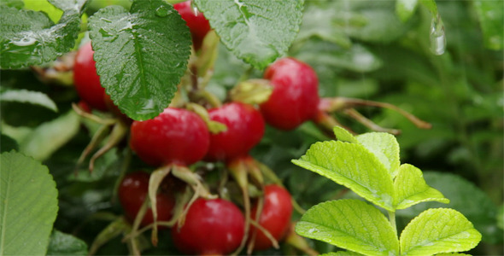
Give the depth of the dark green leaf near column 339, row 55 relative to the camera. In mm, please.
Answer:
378 mm.
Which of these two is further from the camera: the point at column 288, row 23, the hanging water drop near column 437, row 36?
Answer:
The hanging water drop near column 437, row 36.
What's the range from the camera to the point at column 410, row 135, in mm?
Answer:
387 mm.
